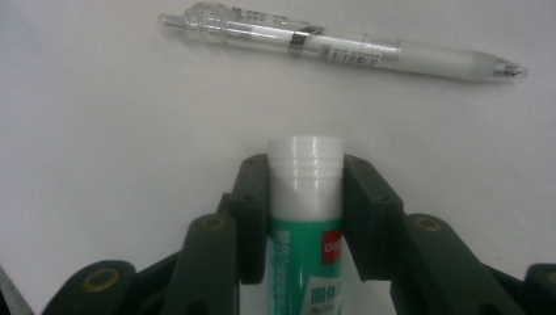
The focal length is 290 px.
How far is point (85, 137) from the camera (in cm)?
11.7
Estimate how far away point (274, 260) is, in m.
0.08
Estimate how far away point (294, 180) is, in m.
0.08
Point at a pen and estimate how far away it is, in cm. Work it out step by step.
Position in the image: (213, 22)
Edges: (160, 14), (526, 72)
Span in pixels = sqrt((526 - 160)**2 + (72 - 14)**2) = 371 px
Real span ~ 15.4 cm
Depth = focal length * real span / span in pixels = 290 * 15.4 / 371 = 12.0 cm
